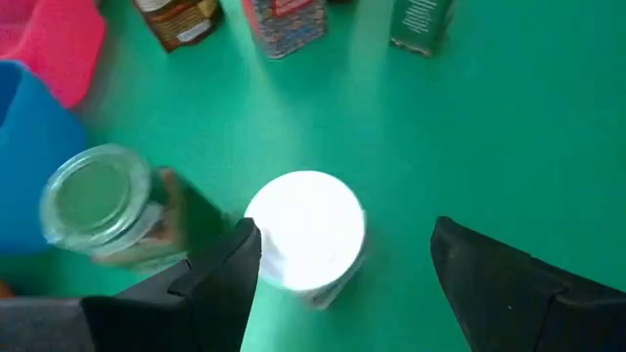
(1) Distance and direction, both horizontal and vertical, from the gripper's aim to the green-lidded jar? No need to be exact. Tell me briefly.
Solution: The offset is 8 centimeters to the left and 0 centimeters up.
